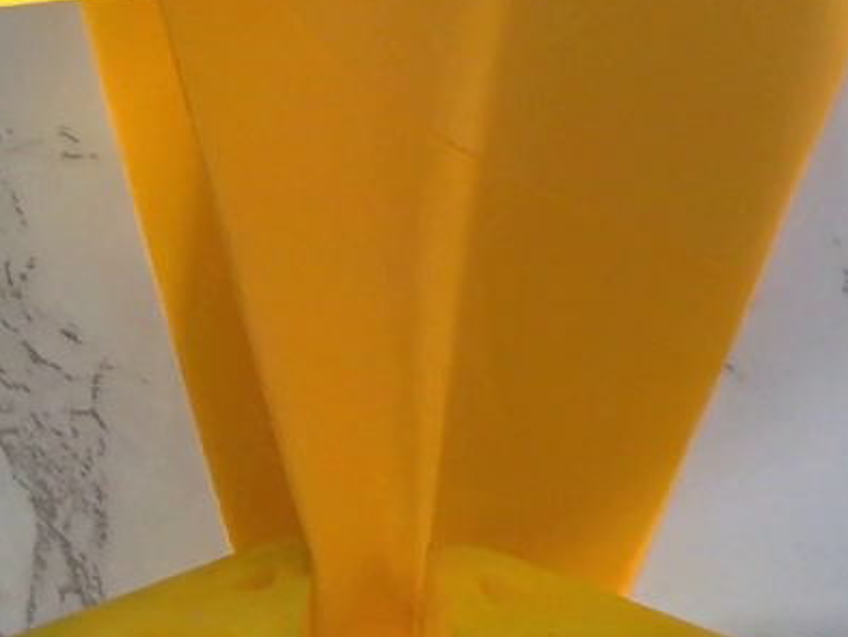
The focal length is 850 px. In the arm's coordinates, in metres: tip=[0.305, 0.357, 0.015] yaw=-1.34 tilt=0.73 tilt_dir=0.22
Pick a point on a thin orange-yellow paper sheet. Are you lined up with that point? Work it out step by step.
Thin orange-yellow paper sheet: at (508, 124)
Going straight down, the gripper lands at: (380, 583)
Offset right in the image ≈ 0.015 m
Offset up in the image ≈ 0.052 m
Image right, in the arm's axes = (cos(yaw), sin(yaw)) = (cos(-1.34), sin(-1.34)) = (0.229, -0.973)
Image up, in the arm's axes = (-sin(yaw), cos(yaw)) = (0.973, 0.229)
Move = offset right × image right + offset up × image up = 0.015 × (0.229, -0.973) + 0.052 × (0.973, 0.229) = (0.054, -0.003) m
New position = tip + move = (0.305, 0.357) + (0.054, -0.003) = (0.359, 0.354) m
Distance to move = √(0.054² + (-0.003)²) = 0.054 m
Lined up (within 0.02 m)? 0.054 ≥ 0.02, so no
